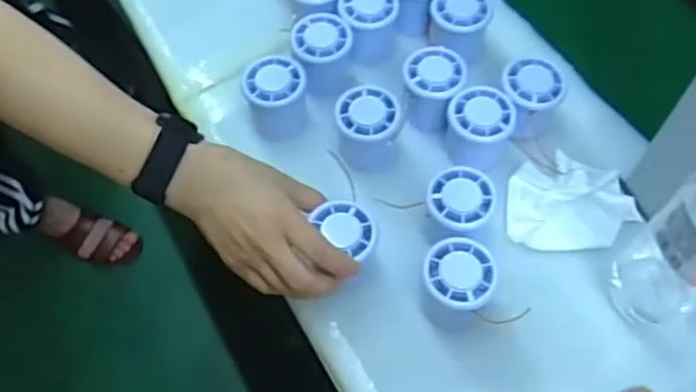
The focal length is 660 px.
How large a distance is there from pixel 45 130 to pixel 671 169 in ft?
1.482

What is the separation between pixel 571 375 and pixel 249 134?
13.58 inches

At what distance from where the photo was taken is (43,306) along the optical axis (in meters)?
1.485

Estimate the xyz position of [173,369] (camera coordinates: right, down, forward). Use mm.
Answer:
(-356, 354, 1352)

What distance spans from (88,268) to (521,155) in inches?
43.63

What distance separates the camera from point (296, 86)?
1.888 feet

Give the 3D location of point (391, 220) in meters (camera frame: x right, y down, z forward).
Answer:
(0.036, 0.021, 0.557)

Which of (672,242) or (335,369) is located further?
(335,369)

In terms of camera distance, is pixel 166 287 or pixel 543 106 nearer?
pixel 543 106

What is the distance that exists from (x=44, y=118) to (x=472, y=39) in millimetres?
394

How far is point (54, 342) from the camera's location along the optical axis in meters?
1.468

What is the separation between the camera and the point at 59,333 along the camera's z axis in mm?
1466

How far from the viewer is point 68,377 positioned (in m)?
1.442

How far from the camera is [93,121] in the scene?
0.472 metres

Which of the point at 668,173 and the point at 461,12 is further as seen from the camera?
the point at 461,12

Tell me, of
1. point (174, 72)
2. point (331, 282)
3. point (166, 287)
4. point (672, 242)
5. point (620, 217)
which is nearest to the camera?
point (672, 242)

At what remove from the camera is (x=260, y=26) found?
2.296ft

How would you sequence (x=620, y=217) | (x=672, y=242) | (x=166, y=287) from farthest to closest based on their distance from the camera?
(x=166, y=287) → (x=620, y=217) → (x=672, y=242)

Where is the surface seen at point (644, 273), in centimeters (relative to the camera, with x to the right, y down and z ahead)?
(23.2, 6.1, 51.9)

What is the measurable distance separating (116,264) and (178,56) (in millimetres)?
837

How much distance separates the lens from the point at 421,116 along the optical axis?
0.592 m

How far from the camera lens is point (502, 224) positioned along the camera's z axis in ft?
1.845

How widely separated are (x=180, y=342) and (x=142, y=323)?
0.346 ft
